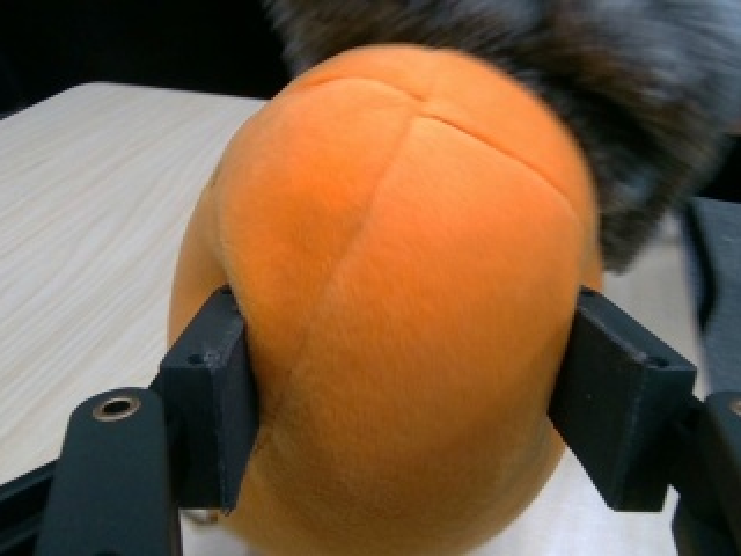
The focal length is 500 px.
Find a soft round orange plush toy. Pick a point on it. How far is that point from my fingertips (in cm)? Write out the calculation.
Where the fingertips would meet: pixel (402, 306), depth ≈ 11.2 cm
Soft round orange plush toy: pixel (392, 228), depth ≈ 7.4 cm
Forward = object depth − fingertip depth = 7.4 − 11.2 = -3.8 cm
Right of the fingertips ≈ -0.5 cm
Down from the fingertips ≈ -1.4 cm
Total distance = √(forward² + right² + down²) = √((-3.8)² + (-0.5)² + (-1.4)²) = 4.1 cm
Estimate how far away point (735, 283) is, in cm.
124.7
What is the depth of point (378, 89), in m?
0.080
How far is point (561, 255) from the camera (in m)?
0.082
